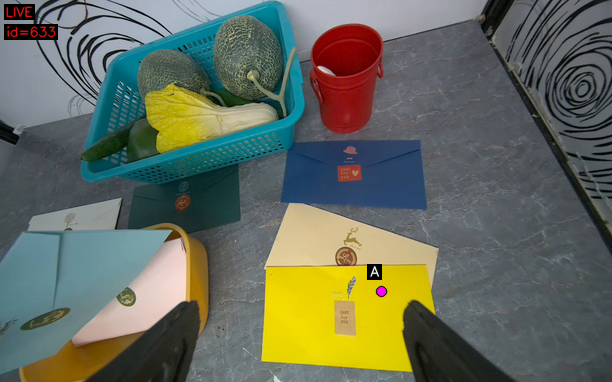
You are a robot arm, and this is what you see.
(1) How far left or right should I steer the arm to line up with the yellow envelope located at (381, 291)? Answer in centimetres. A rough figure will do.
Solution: Right by 11 cm.
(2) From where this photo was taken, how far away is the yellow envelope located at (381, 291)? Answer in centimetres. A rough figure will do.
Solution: Around 28 cm.
